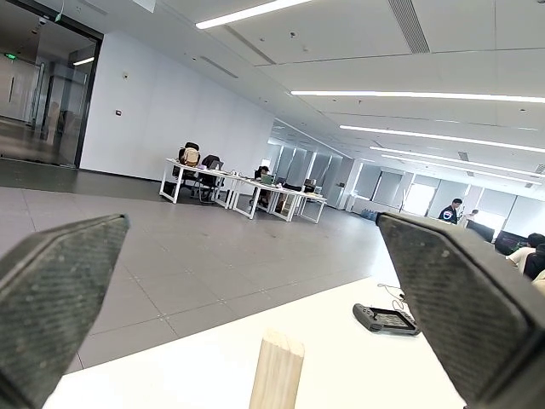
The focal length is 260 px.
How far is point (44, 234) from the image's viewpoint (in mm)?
63

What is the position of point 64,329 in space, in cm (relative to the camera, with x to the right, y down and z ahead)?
(-5.1, 2.9, 6.4)

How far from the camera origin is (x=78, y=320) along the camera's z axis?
0.069m

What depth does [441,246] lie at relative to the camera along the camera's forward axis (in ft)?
0.208

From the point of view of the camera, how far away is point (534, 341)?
0.044 m

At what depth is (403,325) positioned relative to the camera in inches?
29.84

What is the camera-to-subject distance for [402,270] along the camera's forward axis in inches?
3.14

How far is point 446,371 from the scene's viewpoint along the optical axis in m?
0.066

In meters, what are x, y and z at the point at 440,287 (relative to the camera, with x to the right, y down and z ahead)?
(0.043, 0.018, 0.064)

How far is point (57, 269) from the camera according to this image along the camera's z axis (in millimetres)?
62

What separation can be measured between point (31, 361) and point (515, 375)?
98 mm

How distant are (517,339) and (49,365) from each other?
98 millimetres

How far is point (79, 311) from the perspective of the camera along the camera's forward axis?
0.070 m

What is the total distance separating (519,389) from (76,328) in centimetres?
10.0

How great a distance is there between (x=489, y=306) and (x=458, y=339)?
13 mm

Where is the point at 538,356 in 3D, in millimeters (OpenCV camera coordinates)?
(47, 25, 44)

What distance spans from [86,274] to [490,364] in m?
0.099

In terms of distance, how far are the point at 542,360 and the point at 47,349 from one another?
0.100 metres
